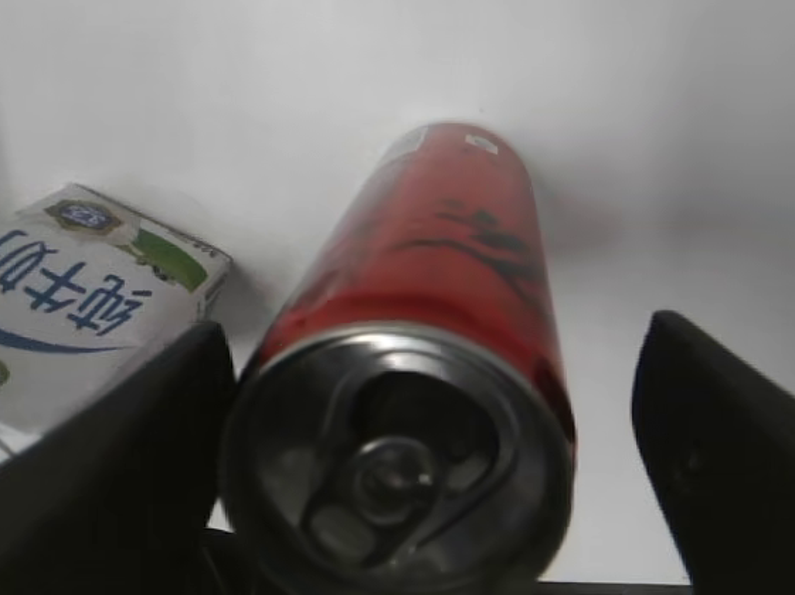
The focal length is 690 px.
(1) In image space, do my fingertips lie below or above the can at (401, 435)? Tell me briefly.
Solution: In the shot, the fingertips are above the can at (401, 435).
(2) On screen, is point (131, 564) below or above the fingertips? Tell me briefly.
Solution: In the camera image, point (131, 564) is below the fingertips.
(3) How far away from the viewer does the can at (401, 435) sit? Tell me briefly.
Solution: About 9.9 centimetres from the camera.
